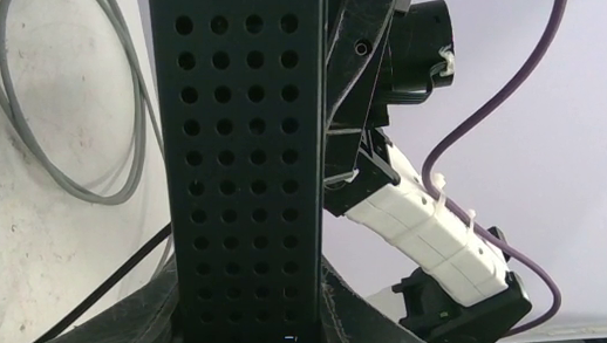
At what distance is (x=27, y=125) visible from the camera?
411mm

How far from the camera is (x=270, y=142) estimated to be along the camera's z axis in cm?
7.9

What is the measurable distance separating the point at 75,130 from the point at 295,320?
498 mm

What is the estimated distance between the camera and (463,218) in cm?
47.3

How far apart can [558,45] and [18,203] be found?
2.689 feet

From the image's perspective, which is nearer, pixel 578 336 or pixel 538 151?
pixel 538 151

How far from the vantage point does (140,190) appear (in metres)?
0.67

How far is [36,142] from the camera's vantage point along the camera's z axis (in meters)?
0.43

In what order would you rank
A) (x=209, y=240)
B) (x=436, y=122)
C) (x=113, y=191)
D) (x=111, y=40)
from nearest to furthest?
(x=209, y=240)
(x=113, y=191)
(x=111, y=40)
(x=436, y=122)

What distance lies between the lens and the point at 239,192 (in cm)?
8.2

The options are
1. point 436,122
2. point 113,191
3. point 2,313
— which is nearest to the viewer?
point 2,313

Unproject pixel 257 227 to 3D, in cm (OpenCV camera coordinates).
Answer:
(-0.8, 0.9, 8.4)

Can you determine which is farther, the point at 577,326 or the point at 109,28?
the point at 577,326

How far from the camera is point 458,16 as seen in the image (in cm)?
80.6

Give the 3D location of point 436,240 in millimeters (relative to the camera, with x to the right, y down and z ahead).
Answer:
(113, 59, 437)

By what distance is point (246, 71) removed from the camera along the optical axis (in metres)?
0.08

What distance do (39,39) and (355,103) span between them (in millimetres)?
361

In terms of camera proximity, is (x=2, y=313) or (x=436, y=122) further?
(x=436, y=122)

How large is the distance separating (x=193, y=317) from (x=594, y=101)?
949 millimetres

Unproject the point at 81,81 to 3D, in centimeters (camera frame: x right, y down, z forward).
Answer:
(-24.3, -9.8, 54.5)

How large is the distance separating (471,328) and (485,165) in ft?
1.59

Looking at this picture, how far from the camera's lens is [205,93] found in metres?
0.08
